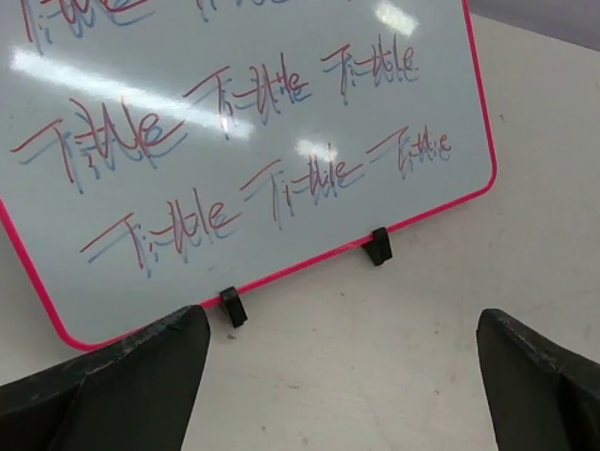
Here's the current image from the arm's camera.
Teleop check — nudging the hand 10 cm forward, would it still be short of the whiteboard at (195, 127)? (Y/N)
Y
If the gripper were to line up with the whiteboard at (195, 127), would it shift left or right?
left
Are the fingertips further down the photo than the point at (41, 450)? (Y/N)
N
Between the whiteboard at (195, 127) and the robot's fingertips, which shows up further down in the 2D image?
the robot's fingertips
